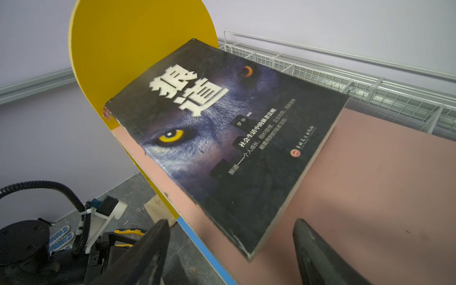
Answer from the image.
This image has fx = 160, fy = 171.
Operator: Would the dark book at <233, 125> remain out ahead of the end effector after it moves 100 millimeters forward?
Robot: no
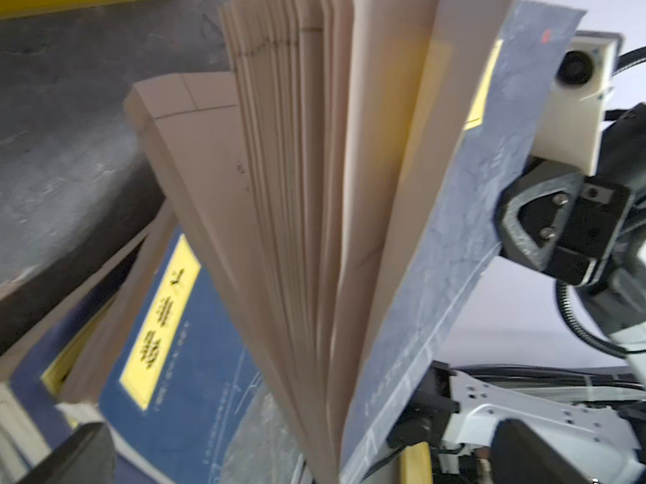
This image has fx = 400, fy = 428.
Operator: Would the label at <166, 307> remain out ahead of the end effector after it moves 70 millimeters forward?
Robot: yes
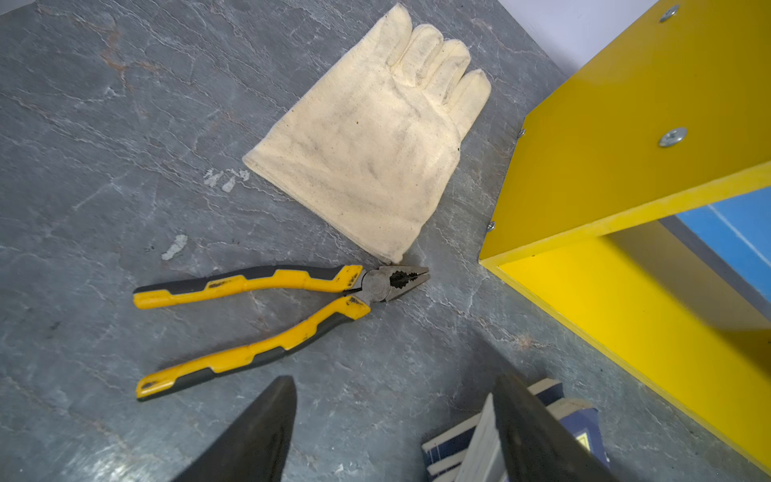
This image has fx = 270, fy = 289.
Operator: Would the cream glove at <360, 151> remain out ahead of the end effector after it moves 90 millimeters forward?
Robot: yes
